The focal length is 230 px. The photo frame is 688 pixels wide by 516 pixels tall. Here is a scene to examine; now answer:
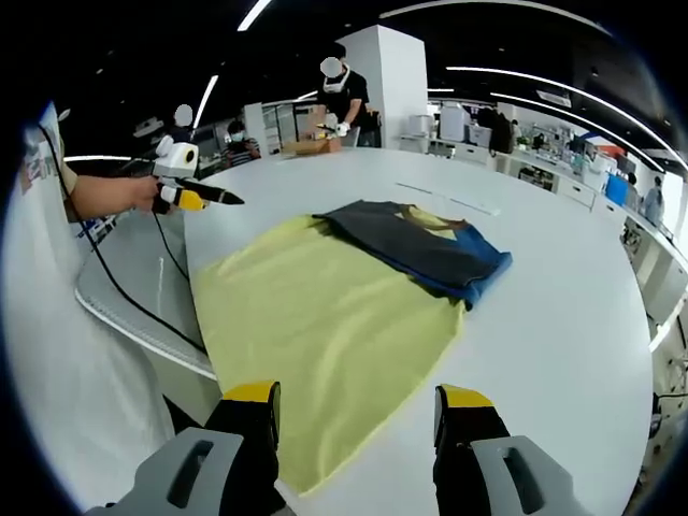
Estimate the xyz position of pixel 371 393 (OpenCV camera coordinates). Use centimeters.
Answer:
(1.6, 9.7, 16.8)

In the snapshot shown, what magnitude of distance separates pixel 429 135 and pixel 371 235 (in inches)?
109.27

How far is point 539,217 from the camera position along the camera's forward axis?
427mm

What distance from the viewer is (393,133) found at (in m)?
2.688

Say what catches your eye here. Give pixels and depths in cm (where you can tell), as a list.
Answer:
- strip [466, 204]: 47.9 cm
- person [339, 91]
- black cable [126, 297]

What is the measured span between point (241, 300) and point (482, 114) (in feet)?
8.818

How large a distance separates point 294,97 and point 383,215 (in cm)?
661.6

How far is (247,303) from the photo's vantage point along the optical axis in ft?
0.876

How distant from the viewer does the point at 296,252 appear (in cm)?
35.2

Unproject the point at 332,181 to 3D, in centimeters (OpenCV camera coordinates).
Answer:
(-6.1, -30.4, 68.4)

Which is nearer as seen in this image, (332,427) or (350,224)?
(332,427)

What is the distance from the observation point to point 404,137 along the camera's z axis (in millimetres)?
2577

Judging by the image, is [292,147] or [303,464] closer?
[303,464]

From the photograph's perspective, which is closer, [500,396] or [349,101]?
[500,396]

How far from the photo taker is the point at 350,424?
14.6cm

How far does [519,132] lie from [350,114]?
529.4 centimetres

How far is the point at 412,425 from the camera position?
0.463 feet

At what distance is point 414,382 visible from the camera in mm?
173
